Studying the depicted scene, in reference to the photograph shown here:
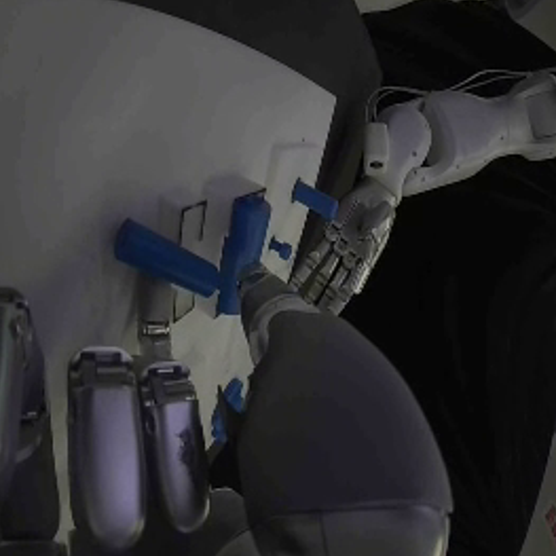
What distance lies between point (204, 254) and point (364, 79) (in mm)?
443

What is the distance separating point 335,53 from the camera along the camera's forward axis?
27.7 centimetres

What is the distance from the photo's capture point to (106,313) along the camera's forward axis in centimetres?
11.2

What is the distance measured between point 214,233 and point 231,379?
22.4cm

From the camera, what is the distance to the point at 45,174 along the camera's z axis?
0.221 feet

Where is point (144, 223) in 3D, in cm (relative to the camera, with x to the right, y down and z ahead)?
(-5.9, -2.1, 11.8)

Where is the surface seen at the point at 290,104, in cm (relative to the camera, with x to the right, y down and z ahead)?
(1.4, -11.1, 21.8)

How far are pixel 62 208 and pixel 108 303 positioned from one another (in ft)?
0.15

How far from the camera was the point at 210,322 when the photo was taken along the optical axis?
22.2cm

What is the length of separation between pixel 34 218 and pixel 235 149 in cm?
12.1

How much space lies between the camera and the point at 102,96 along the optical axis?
7.8 cm

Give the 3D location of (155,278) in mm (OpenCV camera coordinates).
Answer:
(-53, -1, 116)

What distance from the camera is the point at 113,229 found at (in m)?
0.10

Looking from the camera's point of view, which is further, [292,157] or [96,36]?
[292,157]

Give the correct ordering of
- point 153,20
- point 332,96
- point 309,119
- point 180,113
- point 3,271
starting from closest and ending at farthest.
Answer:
1. point 3,271
2. point 153,20
3. point 180,113
4. point 309,119
5. point 332,96

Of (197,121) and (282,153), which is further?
(282,153)

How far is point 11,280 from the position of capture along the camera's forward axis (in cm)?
6.4

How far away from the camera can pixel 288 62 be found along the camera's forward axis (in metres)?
0.19

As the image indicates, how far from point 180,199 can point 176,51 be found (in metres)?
0.06

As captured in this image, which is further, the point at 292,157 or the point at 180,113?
the point at 292,157

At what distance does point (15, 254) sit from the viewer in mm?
64

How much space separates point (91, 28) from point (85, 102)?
2.0 centimetres

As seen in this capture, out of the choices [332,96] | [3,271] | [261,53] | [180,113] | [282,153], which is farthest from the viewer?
[332,96]
